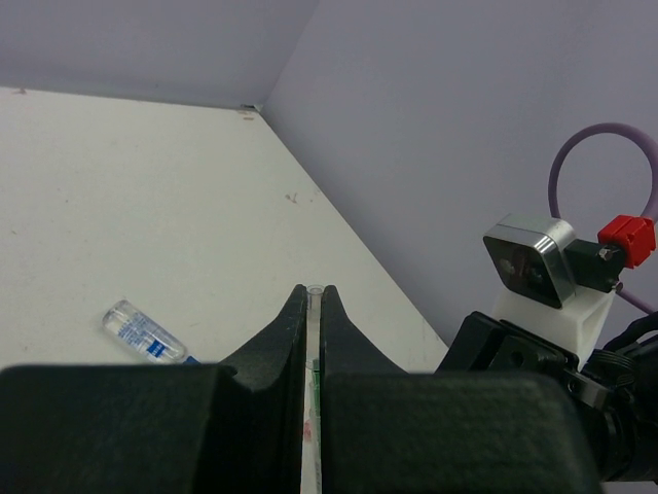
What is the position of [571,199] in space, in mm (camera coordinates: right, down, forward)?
(361, -78, 609)

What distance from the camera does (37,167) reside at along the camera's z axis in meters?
0.489

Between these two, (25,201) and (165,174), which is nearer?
(25,201)

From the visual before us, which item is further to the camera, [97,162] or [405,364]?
[405,364]

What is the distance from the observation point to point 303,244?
680mm

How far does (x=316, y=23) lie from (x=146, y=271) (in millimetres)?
633

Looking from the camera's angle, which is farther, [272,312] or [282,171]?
[282,171]

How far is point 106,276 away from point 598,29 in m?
0.719

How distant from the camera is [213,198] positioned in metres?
0.631

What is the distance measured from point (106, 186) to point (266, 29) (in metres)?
0.463

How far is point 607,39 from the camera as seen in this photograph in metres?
0.550

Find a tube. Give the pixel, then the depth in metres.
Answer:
(149, 334), 0.400 metres

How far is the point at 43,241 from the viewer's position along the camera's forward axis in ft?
1.419

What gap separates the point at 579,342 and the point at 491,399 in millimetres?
186

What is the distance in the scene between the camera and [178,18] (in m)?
0.655

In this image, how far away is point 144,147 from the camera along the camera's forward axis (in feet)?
2.032

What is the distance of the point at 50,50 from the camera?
57.6 centimetres

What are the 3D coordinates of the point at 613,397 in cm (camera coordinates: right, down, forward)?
(15.5, 8.2, 22.2)
